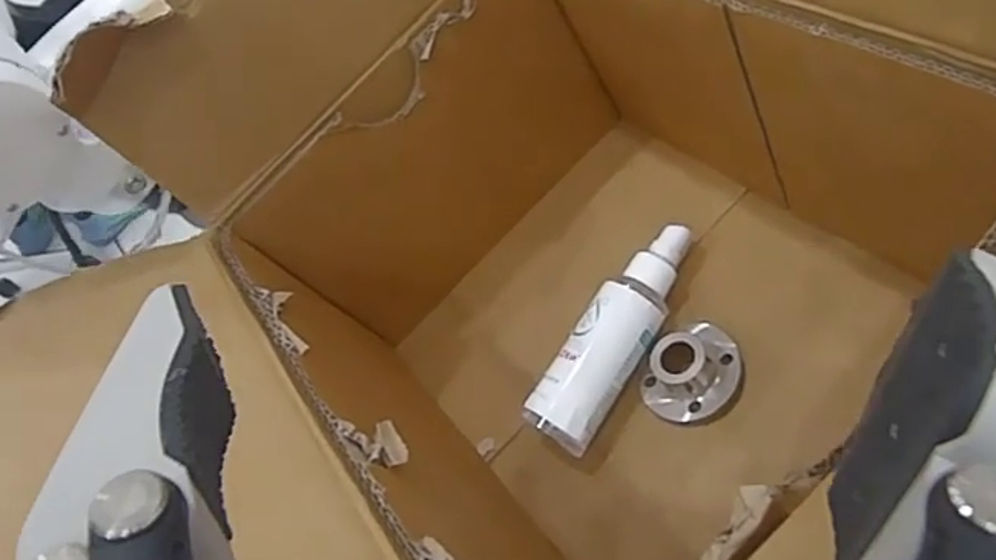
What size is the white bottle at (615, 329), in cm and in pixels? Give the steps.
Actual size ≈ 13.6 cm
Opposite edges: (549, 436), (679, 226)
Size in the image = √((679 − 549)² + (436 − 226)²) = 247 px
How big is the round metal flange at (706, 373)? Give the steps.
Actual size ≈ 5.0 cm
Opposite edges: (643, 373), (742, 373)
Size in the image = 742 − 643 = 99 px
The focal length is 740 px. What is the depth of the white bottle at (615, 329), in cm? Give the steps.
Depth = focal length × actual size / size in the image = 740 × 13.6 / 247 = 40.7 cm
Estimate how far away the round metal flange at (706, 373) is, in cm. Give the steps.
Depth = focal length × actual size / size in the image = 740 × 5.0 / 99 = 37.4 cm
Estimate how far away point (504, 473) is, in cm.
41.0
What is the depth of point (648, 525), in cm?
35.8
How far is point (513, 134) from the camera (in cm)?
45.7
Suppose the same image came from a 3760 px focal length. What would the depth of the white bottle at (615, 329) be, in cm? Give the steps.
Depth = focal length × actual size / size in the image = 3760 × 13.6 / 247 = 207.0 cm
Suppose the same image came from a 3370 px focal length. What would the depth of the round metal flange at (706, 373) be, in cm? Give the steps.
Depth = focal length × actual size / size in the image = 3370 × 5.0 / 99 = 170.2 cm
